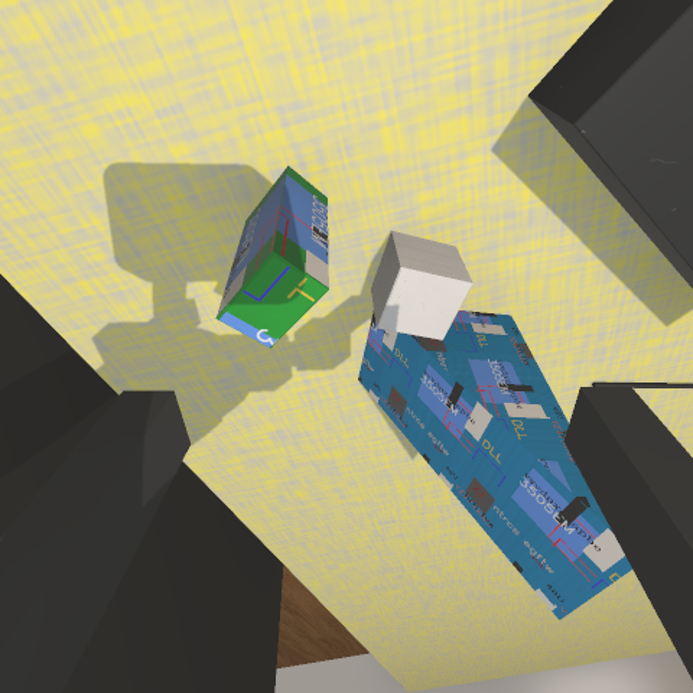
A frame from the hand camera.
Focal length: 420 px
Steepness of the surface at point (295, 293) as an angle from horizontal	0°
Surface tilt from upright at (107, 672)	0°
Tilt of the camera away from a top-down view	42°
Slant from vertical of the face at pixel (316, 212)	0°
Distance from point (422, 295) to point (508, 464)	3 in
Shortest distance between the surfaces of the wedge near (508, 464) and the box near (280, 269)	2 in
